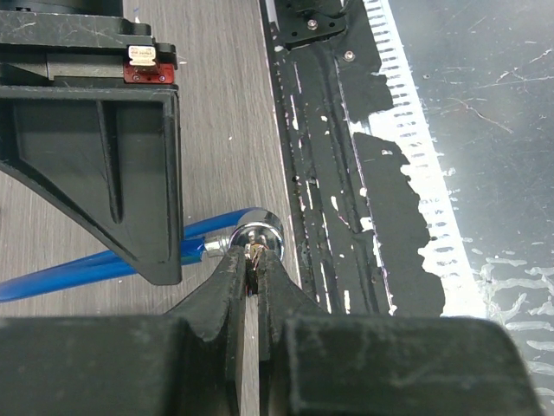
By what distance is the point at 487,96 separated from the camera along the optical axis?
1.160ft

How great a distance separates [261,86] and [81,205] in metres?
0.295

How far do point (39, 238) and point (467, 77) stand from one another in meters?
0.458

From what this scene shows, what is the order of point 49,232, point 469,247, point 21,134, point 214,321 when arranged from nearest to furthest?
point 214,321 < point 21,134 < point 469,247 < point 49,232

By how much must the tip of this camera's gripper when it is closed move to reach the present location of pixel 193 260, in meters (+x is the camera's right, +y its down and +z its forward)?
(-0.029, 0.006, 0.029)

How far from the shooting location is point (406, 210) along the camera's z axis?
1.091 feet

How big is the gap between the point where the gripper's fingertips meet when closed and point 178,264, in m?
0.030

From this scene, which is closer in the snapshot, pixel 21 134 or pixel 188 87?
pixel 21 134

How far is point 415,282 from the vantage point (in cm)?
31.3

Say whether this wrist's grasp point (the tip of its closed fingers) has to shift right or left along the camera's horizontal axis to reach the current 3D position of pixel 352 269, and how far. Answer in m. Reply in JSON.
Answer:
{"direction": "right", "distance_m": 0.076}

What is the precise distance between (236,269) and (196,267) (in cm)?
24.5

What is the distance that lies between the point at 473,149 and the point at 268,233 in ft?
0.867

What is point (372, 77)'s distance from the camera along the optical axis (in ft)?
1.236

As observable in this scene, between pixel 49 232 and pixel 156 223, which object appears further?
pixel 49 232

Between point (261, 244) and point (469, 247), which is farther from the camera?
point (469, 247)

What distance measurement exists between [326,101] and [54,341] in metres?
0.374

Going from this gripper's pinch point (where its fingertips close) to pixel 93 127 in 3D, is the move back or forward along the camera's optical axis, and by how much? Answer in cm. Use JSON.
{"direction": "back", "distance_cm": 1.9}

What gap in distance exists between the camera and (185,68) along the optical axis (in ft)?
1.373

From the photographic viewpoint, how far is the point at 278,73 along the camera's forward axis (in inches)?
15.68

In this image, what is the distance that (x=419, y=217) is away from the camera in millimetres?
329

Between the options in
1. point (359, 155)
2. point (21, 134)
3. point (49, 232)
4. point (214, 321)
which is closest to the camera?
point (214, 321)

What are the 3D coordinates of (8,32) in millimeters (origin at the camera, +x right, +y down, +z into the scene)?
(-84, -55, 111)

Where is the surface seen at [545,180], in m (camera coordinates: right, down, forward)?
(0.224, -0.023, 0.323)

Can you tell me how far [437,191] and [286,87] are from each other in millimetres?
181

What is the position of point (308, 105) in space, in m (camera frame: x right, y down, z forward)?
(0.031, -0.104, 0.381)

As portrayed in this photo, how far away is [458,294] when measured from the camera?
30.6cm

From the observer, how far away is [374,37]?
1.282ft
